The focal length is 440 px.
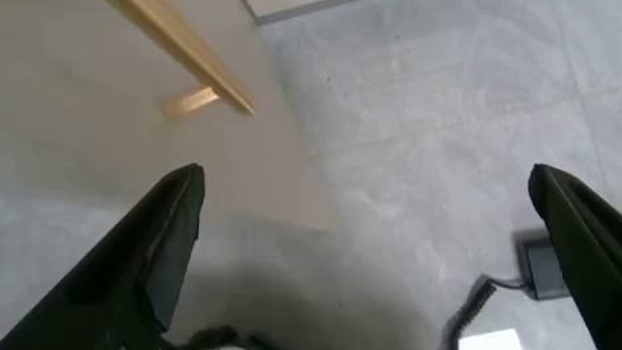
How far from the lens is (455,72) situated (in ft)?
2.54

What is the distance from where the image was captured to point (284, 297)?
76.2 centimetres

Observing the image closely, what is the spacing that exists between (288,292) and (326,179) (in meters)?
0.21

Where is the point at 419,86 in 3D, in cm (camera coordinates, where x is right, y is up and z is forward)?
(19.7, 15.9, 78.3)

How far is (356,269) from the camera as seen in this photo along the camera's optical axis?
29.33 inches

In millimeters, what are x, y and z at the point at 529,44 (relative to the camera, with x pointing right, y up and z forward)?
(391, 234, 759)

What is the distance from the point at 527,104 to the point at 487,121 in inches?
2.98

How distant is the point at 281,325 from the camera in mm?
754

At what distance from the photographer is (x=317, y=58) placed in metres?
0.83

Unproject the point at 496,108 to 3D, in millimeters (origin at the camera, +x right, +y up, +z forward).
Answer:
(328, 118, 753)

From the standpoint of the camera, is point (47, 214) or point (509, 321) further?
point (47, 214)

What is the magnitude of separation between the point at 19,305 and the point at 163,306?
97.0 centimetres

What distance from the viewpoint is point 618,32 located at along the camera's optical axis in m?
0.73

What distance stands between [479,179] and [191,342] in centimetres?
57.5

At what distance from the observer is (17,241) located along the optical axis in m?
0.90

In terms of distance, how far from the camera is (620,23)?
2.419 feet

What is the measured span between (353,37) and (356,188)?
0.29 meters

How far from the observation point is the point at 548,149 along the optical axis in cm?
72.5

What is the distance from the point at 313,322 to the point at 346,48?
1.652 feet
